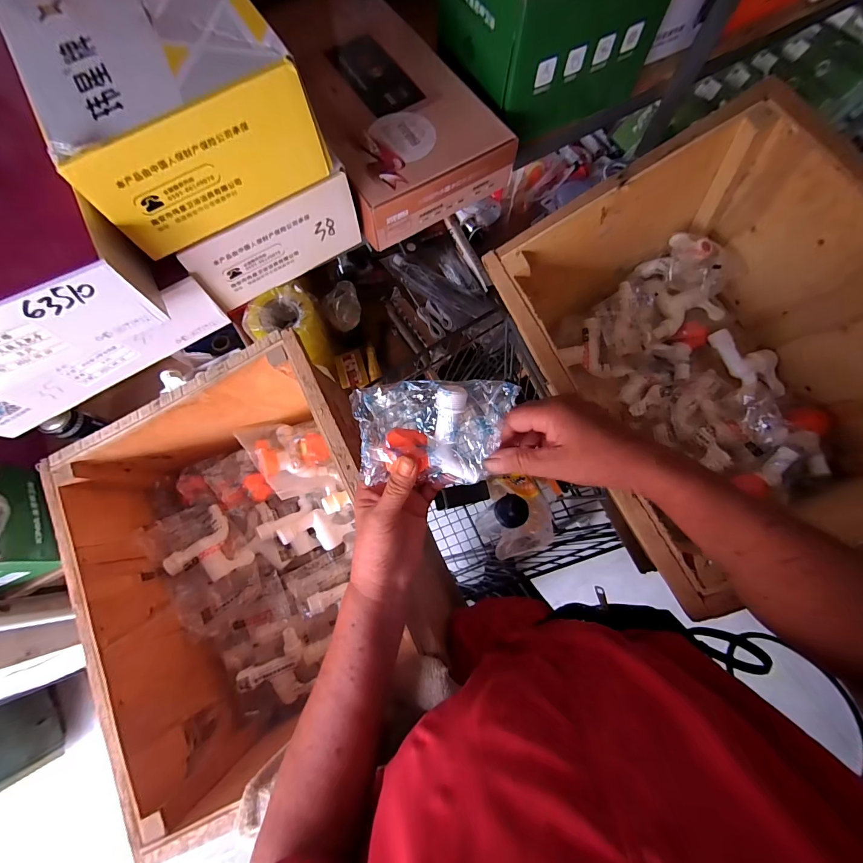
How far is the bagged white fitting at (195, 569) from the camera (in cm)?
51.0
